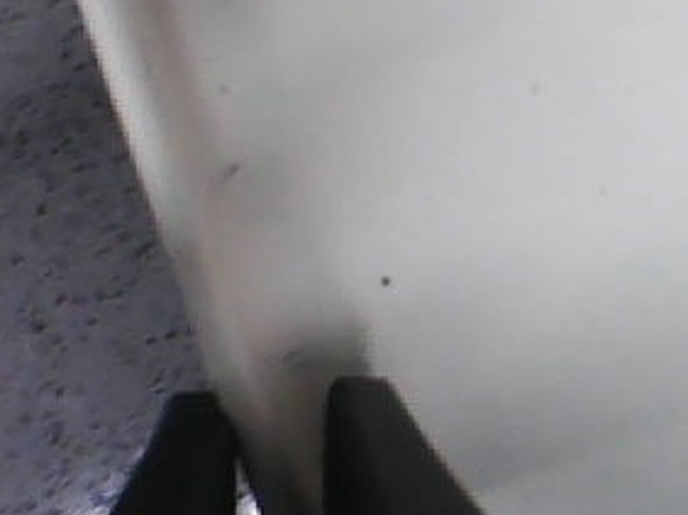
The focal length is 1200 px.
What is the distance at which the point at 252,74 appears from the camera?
12.3 centimetres

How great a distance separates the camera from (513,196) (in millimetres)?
129

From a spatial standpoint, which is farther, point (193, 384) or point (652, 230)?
point (193, 384)

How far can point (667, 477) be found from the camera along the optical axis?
0.141 metres

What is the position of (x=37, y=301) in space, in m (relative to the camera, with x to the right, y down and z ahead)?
(-0.063, 0.009, 0.249)

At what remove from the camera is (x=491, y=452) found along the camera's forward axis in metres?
0.136

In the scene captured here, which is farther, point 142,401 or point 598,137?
point 142,401

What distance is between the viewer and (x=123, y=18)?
0.125 m

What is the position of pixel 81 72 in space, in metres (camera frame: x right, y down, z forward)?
(-0.055, -0.039, 0.248)

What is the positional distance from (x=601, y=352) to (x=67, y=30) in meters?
0.152

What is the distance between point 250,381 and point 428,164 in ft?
0.097

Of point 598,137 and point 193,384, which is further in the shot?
point 193,384

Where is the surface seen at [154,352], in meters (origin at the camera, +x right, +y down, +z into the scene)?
(-0.039, 0.020, 0.252)

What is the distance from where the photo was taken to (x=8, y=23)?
246mm

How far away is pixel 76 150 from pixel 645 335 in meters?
0.146

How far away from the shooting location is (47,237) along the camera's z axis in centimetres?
24.8

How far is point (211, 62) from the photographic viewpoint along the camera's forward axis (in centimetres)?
12.2

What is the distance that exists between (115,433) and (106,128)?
0.063 metres

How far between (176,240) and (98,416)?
12.5cm

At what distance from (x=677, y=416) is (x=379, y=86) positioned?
1.97 inches

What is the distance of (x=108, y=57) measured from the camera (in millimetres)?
133
